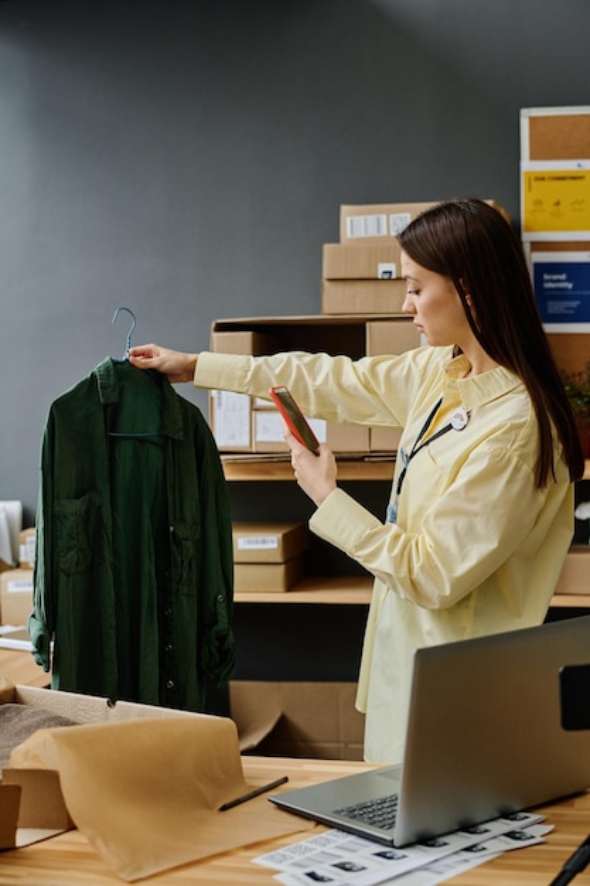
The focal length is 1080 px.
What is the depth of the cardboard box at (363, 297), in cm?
343.4
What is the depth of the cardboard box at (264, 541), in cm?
348.6
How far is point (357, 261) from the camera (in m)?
3.428
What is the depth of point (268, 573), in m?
3.486
